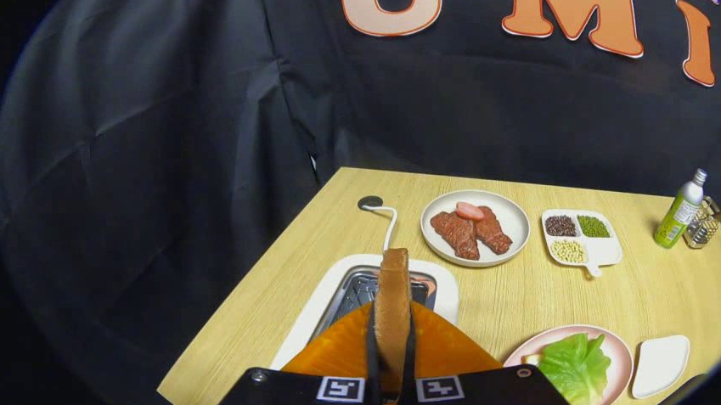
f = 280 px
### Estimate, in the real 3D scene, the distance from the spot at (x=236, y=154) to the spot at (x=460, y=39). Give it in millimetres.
~677 millimetres

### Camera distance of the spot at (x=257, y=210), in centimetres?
~83.4 centimetres

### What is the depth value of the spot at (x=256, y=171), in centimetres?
~78.6 centimetres

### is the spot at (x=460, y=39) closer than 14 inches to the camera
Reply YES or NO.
NO

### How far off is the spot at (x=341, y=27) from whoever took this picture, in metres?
~0.627 metres

